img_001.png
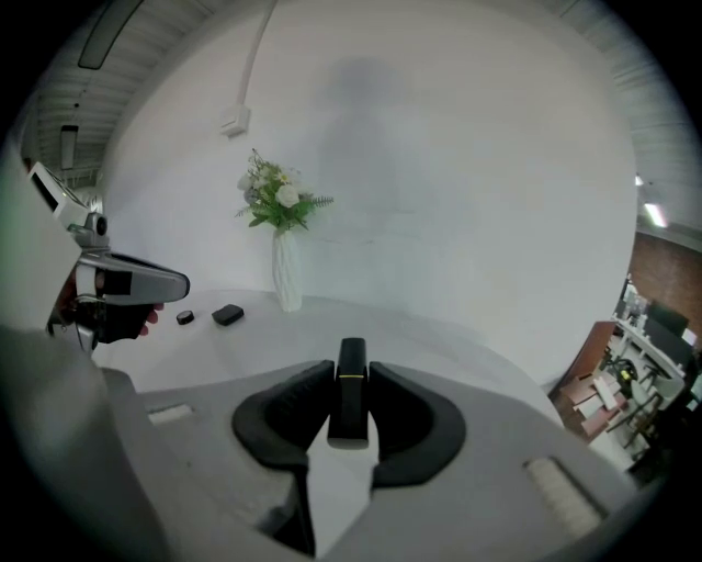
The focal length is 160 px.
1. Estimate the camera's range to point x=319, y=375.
Around 3.6 in.
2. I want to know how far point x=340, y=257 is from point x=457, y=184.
Around 14.3 in.
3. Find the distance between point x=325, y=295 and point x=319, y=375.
Around 16.5 in.
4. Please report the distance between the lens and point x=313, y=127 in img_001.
Around 13.6 in.
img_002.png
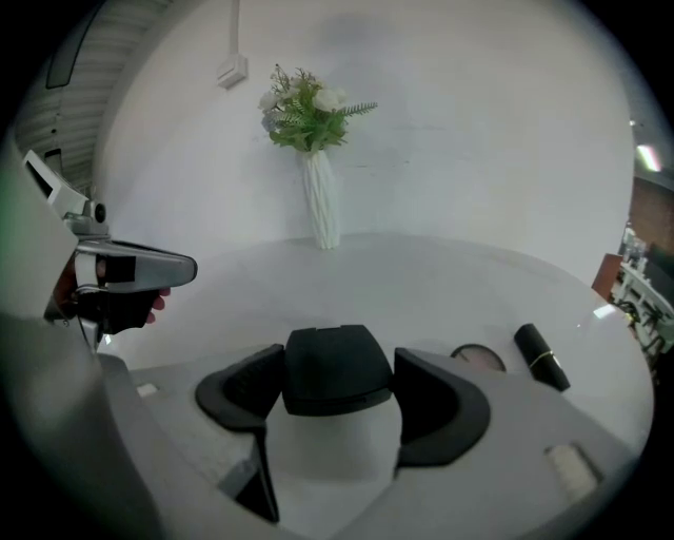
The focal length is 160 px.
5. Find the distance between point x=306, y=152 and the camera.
Around 10.7 in.
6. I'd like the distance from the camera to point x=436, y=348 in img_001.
Around 12.3 in.
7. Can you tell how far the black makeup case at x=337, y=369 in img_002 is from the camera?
Around 3.9 in.
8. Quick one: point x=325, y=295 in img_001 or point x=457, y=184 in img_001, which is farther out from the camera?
Point x=325, y=295 in img_001.
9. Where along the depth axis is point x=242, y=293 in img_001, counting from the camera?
Around 20.0 in.
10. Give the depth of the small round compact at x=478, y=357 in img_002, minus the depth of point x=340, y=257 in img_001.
-14.4 in.
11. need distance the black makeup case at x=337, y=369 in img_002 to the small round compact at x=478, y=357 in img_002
Around 4.3 in.
